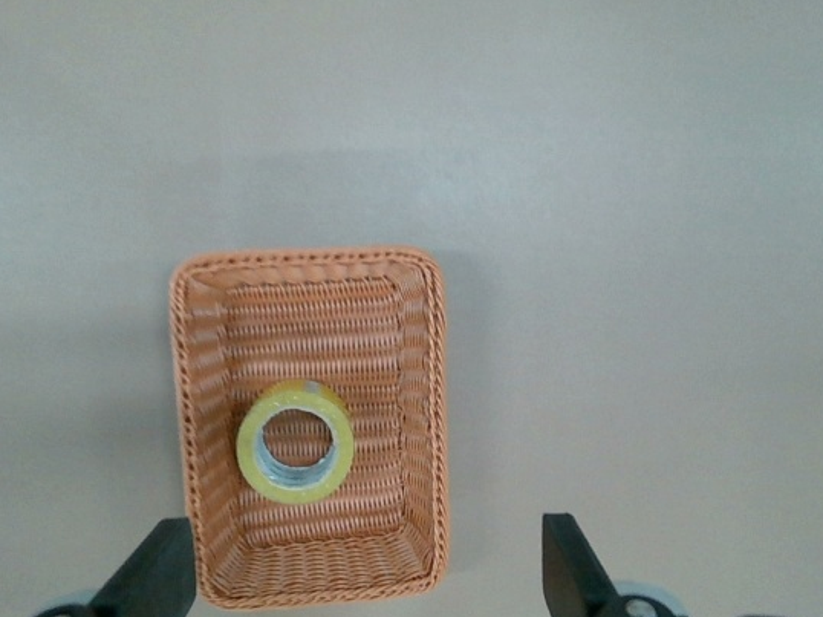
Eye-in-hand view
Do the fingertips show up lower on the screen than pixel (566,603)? No
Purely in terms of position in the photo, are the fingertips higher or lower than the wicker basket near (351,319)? Lower
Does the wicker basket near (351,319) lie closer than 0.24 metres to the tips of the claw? No
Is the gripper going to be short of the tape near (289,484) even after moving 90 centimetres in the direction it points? No
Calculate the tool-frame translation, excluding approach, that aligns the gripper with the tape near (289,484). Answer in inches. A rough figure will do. Left: 4 inches; down: 6 inches
